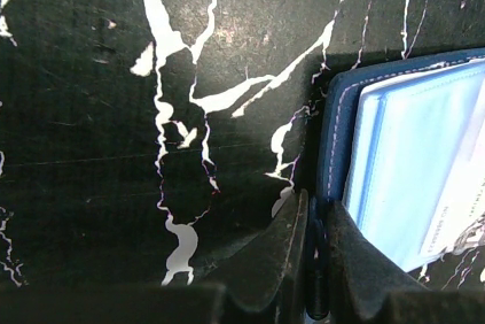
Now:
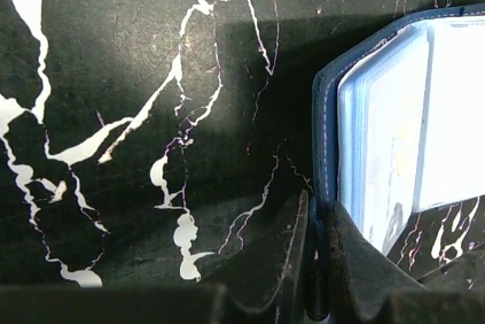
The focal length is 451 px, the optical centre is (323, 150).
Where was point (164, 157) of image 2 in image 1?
[289, 124]
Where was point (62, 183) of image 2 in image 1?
[194, 130]
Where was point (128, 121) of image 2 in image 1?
[270, 79]
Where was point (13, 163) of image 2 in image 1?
[158, 99]
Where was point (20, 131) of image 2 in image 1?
[174, 67]
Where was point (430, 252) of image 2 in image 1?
[480, 274]
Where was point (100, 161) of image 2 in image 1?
[233, 115]
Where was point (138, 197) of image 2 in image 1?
[254, 160]
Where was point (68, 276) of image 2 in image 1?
[171, 228]
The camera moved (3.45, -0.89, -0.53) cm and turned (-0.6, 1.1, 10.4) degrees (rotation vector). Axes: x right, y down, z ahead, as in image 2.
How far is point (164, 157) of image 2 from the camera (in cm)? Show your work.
Match in image 1: (289, 124)
Lens distortion: small
With the camera's turn undone = (289, 124) rotated by (0.6, -1.1, -10.4) degrees = (276, 127)
Parallax in x = 276 − 164 = 112 px
Pixels from centre = 276 − 323 = -47 px
Depth = (focal length × move right − pixels from centre × move ahead) ÷ parallax = (451 × 3.45 − (-47) × (-0.53)) ÷ 112 = (1555.95 − 24.91) ÷ 112 = 1531.04 ÷ 112 = 13.7 cm
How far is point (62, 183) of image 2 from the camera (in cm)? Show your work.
Match in image 1: (194, 130)
Lens distortion: small
With the camera's turn undone = (194, 130) rotated by (0.6, -1.1, -10.4) degrees = (183, 150)
Parallax in x = 183 − 62 = 121 px
Pixels from centre = 183 − 323 = -140 px
Depth = (focal length × move right − pixels from centre × move ahead) ÷ parallax = (451 × 3.45 − (-140) × (-0.53)) ÷ 121 = (1555.95 − 74.2) ÷ 121 = 1481.75 ÷ 121 = 12.2 cm
